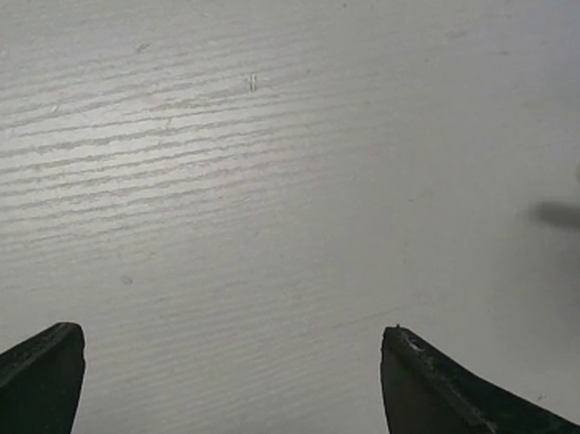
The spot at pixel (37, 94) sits 0.25 m from the camera.
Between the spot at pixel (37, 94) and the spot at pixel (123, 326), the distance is 0.10 m.
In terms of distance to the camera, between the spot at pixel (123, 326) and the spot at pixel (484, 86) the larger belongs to the spot at pixel (484, 86).
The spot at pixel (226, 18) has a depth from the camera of 0.27 m.
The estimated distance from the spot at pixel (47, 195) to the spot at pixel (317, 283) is 0.12 m.
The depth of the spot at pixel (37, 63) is 0.25 m.
